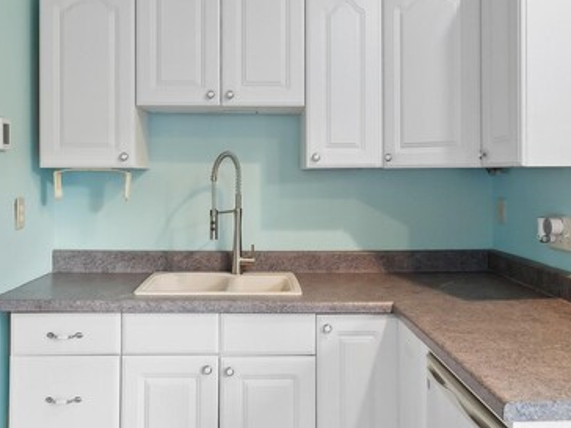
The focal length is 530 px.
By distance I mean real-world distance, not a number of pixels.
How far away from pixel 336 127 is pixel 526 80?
0.72 m

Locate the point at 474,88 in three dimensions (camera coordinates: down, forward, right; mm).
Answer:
(-426, 1775, 637)

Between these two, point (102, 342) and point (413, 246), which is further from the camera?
point (413, 246)

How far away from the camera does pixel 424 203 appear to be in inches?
93.6

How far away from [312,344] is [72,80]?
1.30 meters

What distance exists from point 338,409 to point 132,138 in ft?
3.98

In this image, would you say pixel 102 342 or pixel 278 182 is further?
pixel 278 182

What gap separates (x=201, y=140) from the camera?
2.29 m

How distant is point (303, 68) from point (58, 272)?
1.34 m

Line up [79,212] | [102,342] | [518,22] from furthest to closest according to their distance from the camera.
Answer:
[79,212] → [102,342] → [518,22]

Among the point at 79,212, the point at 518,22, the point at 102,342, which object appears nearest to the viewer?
the point at 518,22

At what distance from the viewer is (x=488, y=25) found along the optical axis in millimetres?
1685

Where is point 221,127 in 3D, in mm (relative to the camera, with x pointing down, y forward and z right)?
(-378, 2287, -277)

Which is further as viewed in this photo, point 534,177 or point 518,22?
point 534,177

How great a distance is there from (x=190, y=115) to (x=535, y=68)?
136 centimetres

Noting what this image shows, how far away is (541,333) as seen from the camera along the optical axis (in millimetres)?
1401

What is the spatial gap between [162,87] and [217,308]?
2.77 feet

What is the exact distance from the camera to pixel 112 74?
6.43 feet

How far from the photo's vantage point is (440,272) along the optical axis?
2.36 meters

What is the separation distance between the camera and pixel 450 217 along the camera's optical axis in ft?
7.84

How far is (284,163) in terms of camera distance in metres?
2.32

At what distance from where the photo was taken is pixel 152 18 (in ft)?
6.36

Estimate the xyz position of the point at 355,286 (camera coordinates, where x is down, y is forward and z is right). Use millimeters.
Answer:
(268, 2035, 262)
